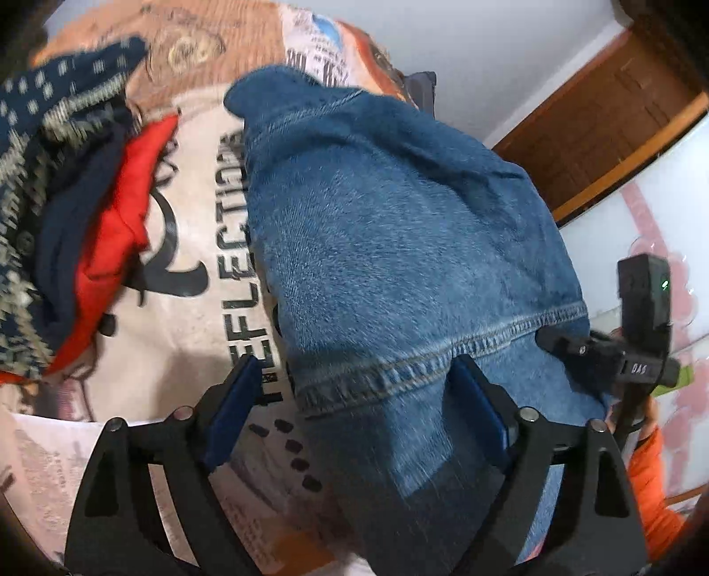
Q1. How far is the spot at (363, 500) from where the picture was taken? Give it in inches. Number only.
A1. 4

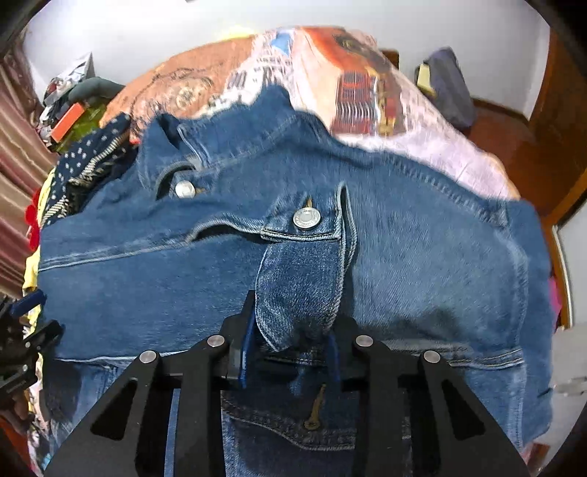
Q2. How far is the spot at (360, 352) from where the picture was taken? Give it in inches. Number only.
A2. 3

